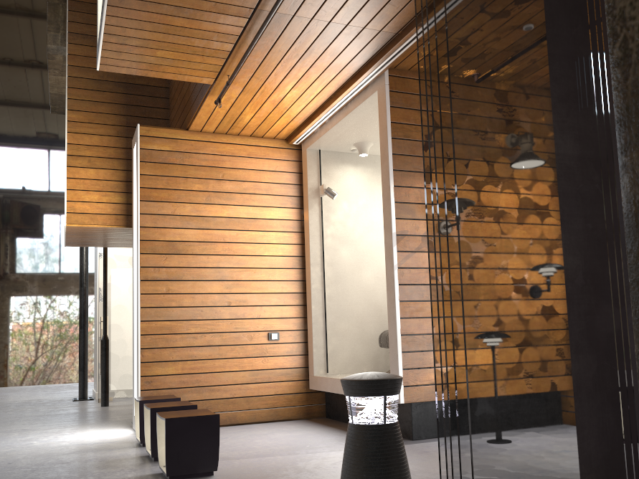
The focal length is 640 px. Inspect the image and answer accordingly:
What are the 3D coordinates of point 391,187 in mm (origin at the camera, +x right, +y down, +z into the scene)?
(581, -420, 5153)

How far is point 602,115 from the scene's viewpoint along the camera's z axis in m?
2.78

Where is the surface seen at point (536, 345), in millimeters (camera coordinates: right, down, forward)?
(852, 419, 2462)

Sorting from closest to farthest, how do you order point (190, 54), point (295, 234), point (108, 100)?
1. point (190, 54)
2. point (295, 234)
3. point (108, 100)

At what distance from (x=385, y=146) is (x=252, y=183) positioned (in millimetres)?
2084

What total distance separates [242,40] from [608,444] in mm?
3677

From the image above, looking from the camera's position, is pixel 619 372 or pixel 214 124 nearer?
pixel 619 372

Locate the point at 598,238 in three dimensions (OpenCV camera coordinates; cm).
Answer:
(118, 0, 267)

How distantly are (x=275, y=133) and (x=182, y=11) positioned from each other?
263 cm

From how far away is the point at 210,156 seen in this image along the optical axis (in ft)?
22.2

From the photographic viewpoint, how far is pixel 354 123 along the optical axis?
6234mm

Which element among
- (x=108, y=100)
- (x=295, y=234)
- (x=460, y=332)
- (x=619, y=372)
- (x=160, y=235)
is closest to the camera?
(x=460, y=332)

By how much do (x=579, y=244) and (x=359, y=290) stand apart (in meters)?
4.43

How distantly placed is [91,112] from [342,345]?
158 inches

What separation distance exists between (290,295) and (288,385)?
0.95 meters

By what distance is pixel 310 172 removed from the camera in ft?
22.9

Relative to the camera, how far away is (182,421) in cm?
396

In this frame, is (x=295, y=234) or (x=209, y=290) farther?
(x=295, y=234)

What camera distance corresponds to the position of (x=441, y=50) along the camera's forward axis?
261cm

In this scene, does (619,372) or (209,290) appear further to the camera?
(209,290)

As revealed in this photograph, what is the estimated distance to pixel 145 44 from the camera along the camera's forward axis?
4810 millimetres

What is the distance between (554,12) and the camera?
2768mm

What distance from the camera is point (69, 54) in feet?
24.9
